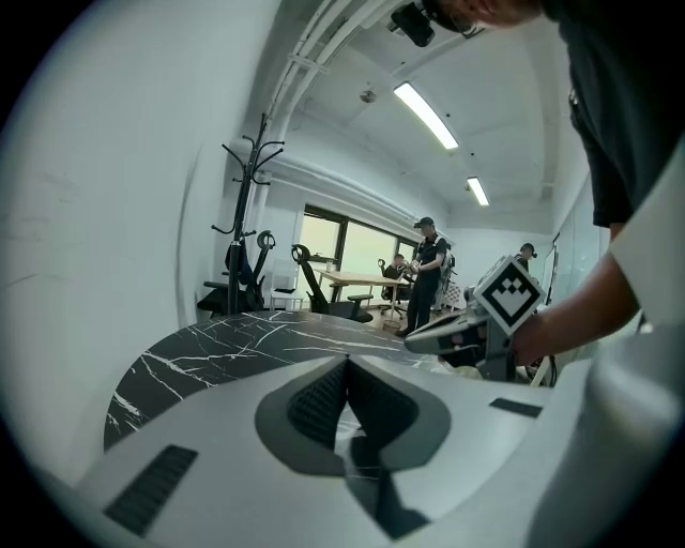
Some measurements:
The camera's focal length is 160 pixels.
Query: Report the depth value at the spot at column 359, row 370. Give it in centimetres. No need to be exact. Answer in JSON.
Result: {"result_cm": 9}
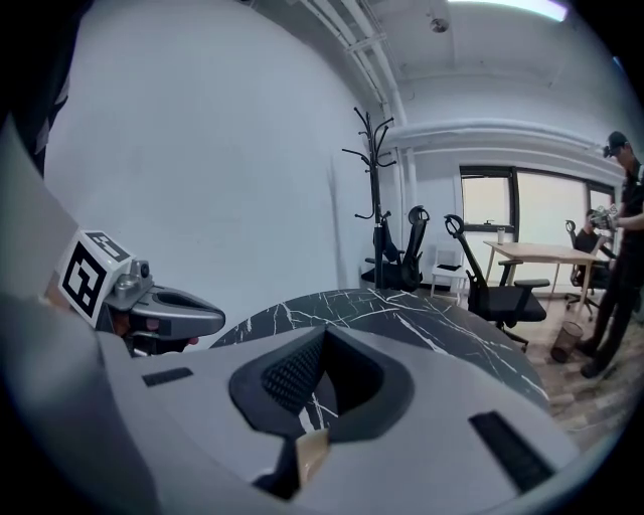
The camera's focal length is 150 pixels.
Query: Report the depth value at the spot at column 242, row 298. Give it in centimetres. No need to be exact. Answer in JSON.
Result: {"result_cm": 56}
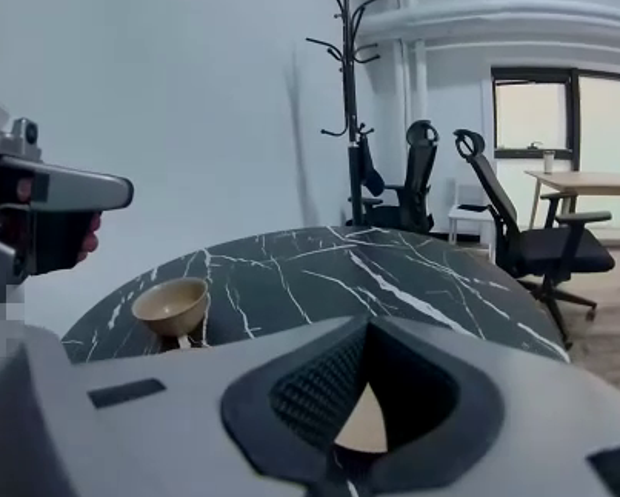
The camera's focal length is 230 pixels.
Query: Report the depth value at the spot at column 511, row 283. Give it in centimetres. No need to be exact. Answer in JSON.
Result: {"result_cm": 30}
